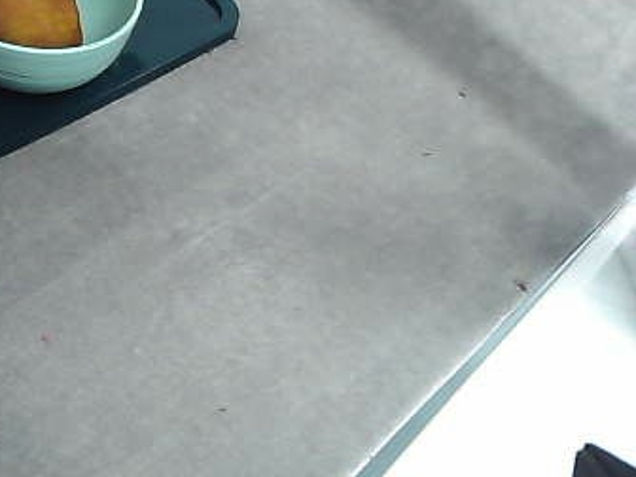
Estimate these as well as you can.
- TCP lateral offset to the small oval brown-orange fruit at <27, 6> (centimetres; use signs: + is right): -13
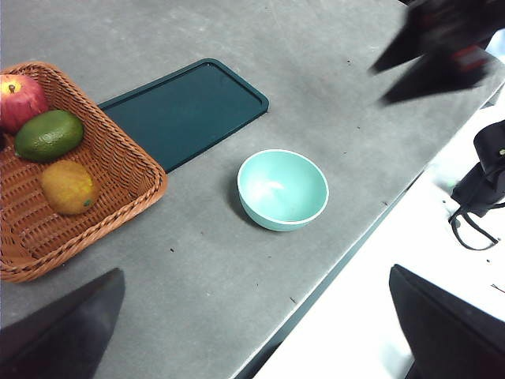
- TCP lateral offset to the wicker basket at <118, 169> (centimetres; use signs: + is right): -18
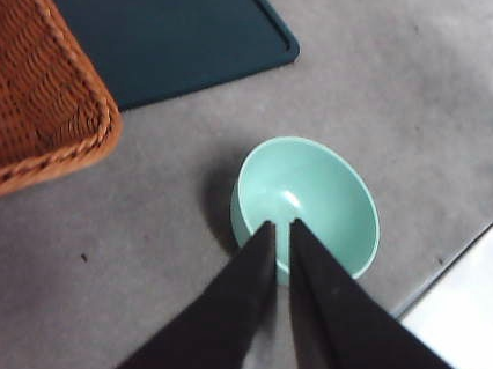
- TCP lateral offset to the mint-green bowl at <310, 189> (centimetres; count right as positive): 2
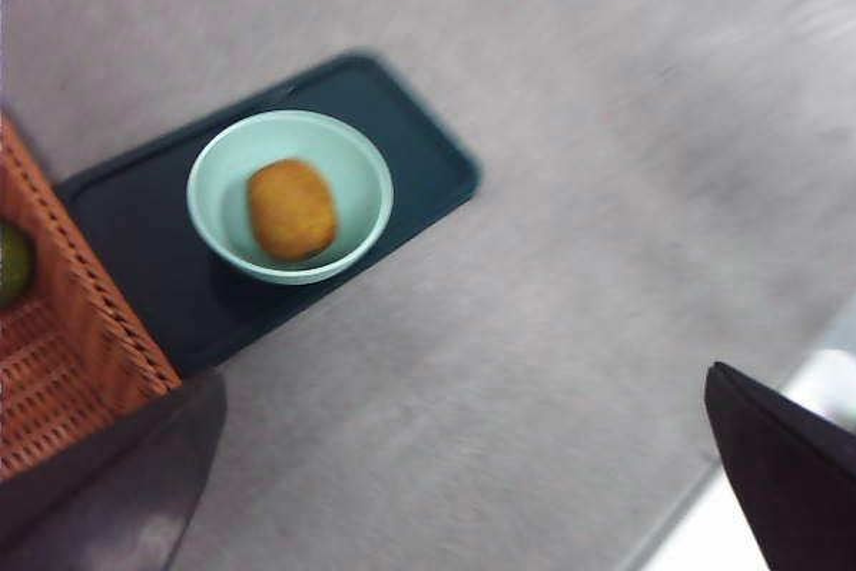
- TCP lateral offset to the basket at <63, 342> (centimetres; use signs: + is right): -24
